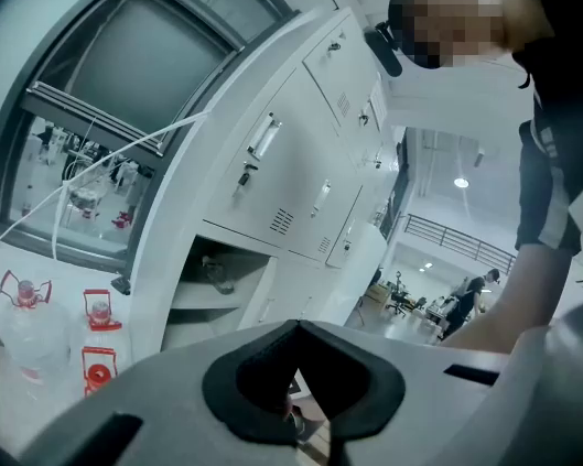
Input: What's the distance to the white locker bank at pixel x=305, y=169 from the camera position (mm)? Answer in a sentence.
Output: The white locker bank at pixel x=305, y=169 is at a depth of 458mm.
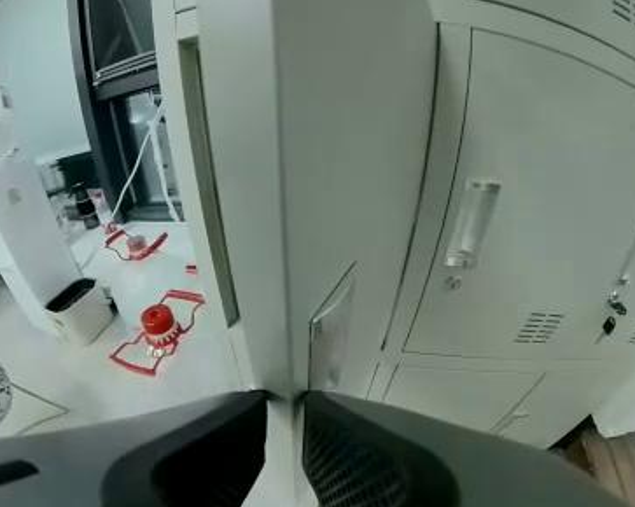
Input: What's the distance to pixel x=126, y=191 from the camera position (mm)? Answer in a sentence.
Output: Pixel x=126, y=191 is at a depth of 1180mm.
